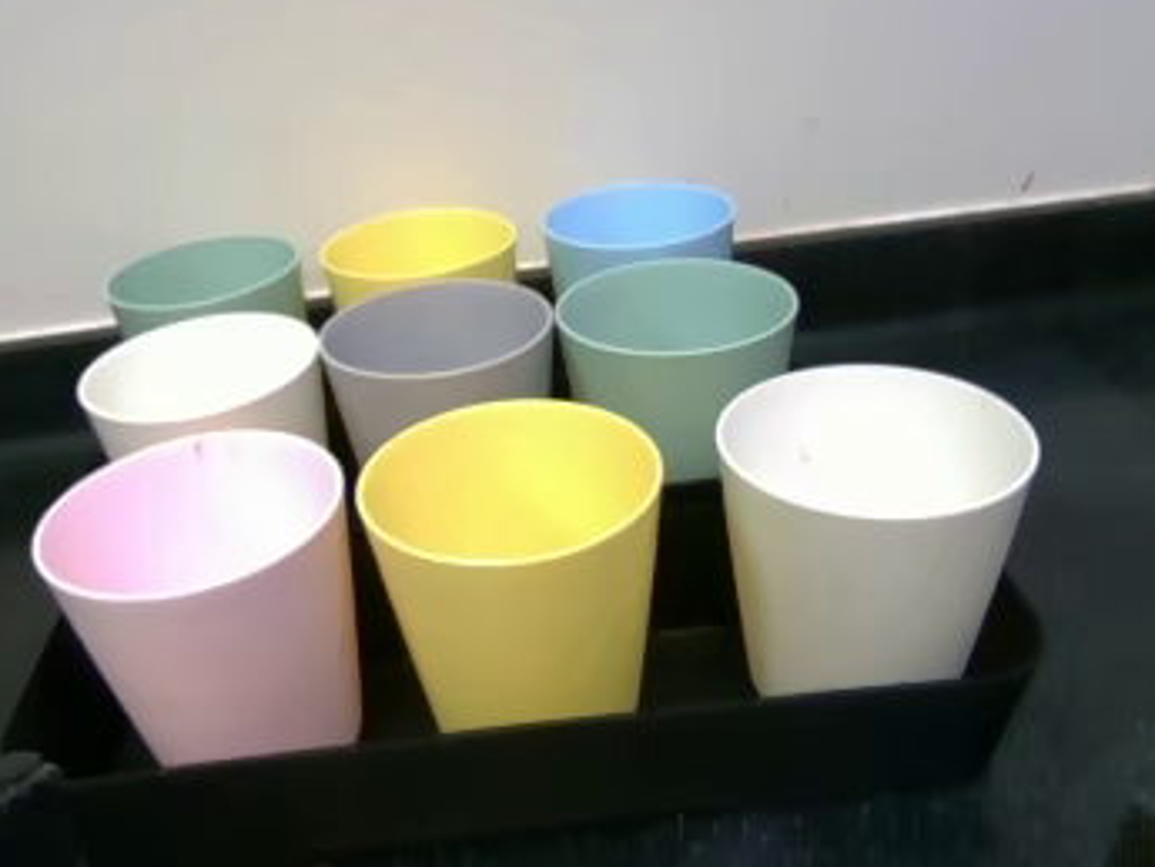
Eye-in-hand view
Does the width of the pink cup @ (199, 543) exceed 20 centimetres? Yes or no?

no

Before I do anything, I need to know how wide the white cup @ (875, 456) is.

roughly 6.6 centimetres

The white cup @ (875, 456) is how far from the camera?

roughly 28.6 centimetres

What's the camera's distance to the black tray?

roughly 26.8 centimetres

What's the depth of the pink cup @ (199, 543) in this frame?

roughly 29.3 centimetres

